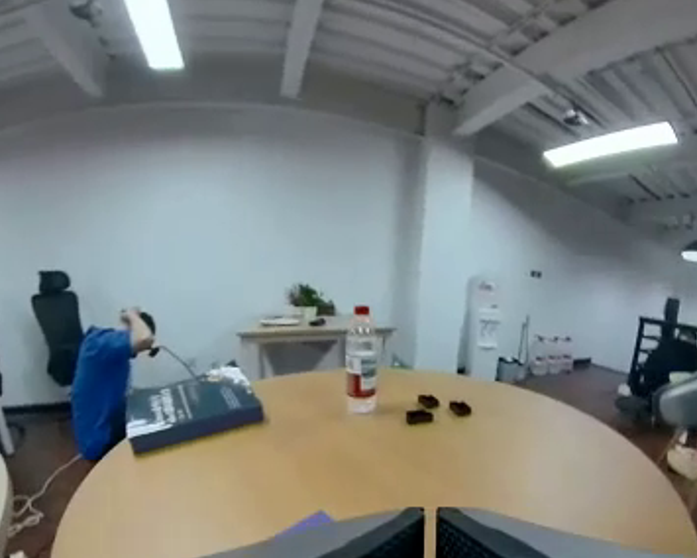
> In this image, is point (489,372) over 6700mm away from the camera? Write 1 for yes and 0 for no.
0
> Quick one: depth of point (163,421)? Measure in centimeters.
About 48.7cm.
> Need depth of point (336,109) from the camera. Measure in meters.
That's 2.826m.
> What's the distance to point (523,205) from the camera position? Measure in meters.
Around 3.383m.
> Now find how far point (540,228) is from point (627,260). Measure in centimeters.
About 233.8cm.
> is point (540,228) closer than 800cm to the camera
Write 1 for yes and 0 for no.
1
